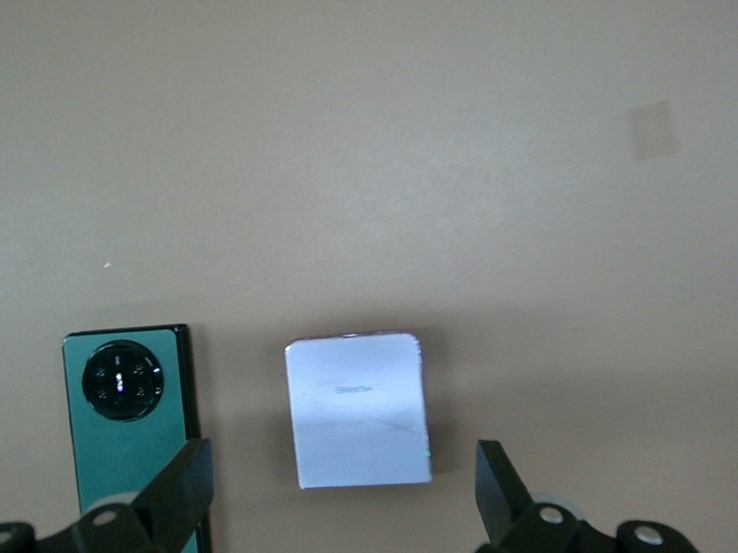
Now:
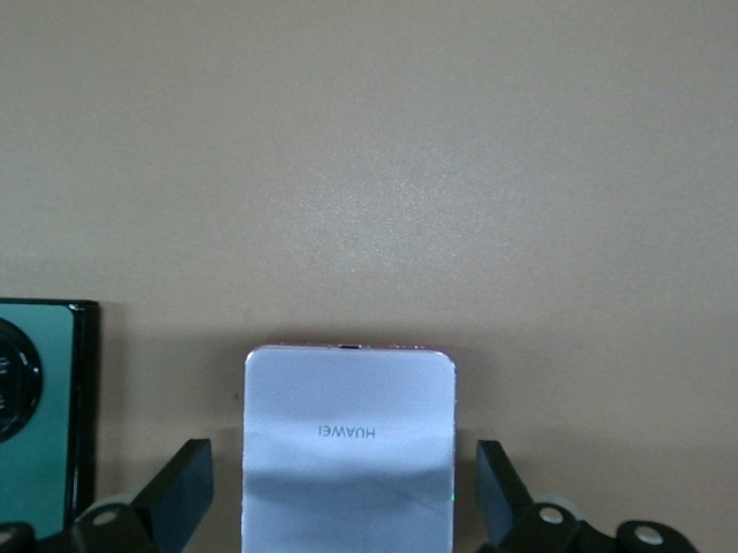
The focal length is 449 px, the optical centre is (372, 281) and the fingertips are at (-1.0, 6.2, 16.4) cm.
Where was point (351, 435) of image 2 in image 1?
[356, 391]
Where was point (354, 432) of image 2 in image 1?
[358, 389]
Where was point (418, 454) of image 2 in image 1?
[400, 399]
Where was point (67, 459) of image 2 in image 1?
[184, 423]
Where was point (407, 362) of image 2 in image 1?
[386, 342]
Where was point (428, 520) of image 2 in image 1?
[410, 437]
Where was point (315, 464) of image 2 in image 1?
[336, 411]
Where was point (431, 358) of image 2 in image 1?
[402, 338]
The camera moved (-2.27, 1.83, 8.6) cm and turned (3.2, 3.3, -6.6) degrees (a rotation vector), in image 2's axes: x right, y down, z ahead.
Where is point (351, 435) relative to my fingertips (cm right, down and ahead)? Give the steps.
Same point in image 1: (356, 391)
Lens distortion: small
Corrected for the turn = (356, 391) rotated by (-3.2, -3.3, 6.6) degrees = (315, 414)
Disparity in x = 315 − 351 = -36 px
Pixels from centre = 315 − 372 = -57 px
Depth = (focal length × move right − pixels from centre × move ahead) / disparity = (449 × (-2.27) − (-57) × 8.6) / (-36) = (-1019.23 − (-490.2)) / (-36) = -529.03 / (-36) = 14.7 cm
Right of the camera = (x − centre x) × depth / focal length = (351 − 372) × 14.7 / 449 = -0.7 cm
Down from the camera = (y − centre y) × depth / focal length = (435 − 281) × 14.7 / 449 = 5.0 cm
Offset = (right, down, depth) − fingertips = (-0.7, 5.0, 14.7) − (-1.0, 6.2, 16.4) = (0.3, -1.2, -1.7) cm
Between the fingers? maybe
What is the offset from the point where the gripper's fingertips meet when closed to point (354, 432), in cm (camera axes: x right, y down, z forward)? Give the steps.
Same point in image 1: (358, 389)
Lens distortion: small
Corrected for the turn = (358, 389) rotated by (-3.2, -3.3, 6.6) degrees = (318, 413)
Disparity in x = 318 − 354 = -36 px
Pixels from centre = 318 − 372 = -54 px
Depth = (focal length × move right − pixels from centre × move ahead) / disparity = (449 × (-2.27) − (-54) × 8.6) / (-36) = (-1019.23 − (-464.4)) / (-36) = -554.83 / (-36) = 15.4 cm
Right of the camera = (x − centre x) × depth / focal length = (354 − 372) × 15.4 / 449 = -0.6 cm
Down from the camera = (y − centre y) × depth / focal length = (432 − 281) × 15.4 / 449 = 5.2 cm
Offset = (right, down, depth) − fingertips = (-0.6, 5.2, 15.4) − (-1.0, 6.2, 16.4) = (0.4, -1.0, -1.0) cm
Between the fingers? maybe
